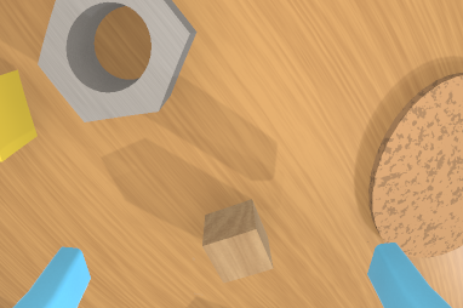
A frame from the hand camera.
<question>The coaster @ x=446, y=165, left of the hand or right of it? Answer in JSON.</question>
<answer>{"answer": "right"}</answer>
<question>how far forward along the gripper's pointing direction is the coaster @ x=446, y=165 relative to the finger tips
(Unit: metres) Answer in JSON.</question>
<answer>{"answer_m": 0.018}</answer>
